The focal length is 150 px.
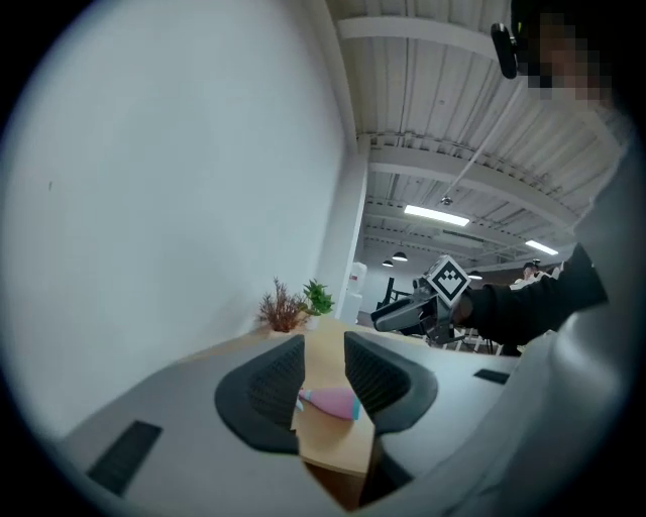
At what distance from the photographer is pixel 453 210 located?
373.8cm

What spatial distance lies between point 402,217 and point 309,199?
170.86 inches

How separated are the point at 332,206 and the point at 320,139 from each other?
3.266ft

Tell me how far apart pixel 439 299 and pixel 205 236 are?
30.03 inches

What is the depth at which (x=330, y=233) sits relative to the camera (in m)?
2.230

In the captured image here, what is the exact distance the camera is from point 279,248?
107.6 centimetres

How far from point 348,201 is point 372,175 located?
2.006 meters

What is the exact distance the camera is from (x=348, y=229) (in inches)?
86.29

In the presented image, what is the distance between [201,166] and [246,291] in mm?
671

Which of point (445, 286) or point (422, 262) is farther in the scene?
point (422, 262)

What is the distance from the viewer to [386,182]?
11.975 ft

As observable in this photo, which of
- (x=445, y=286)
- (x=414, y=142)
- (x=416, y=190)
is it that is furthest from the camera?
(x=416, y=190)

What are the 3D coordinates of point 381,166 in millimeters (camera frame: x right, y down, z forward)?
(1084, -1747, 2532)

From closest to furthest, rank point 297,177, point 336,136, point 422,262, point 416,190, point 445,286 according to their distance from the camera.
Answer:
point 445,286 < point 297,177 < point 336,136 < point 416,190 < point 422,262

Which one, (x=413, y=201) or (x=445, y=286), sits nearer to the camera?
(x=445, y=286)

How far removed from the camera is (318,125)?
1.179 meters

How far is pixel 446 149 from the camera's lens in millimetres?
2045

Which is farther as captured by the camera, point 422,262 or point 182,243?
point 422,262

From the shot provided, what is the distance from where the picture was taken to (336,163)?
6.234 ft

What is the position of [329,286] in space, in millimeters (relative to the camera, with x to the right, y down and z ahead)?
(81, 411, 2167)

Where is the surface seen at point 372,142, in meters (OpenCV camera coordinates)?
(0.967, -2.276, 2.504)

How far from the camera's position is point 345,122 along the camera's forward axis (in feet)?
5.635

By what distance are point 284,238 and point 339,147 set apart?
168.7 cm
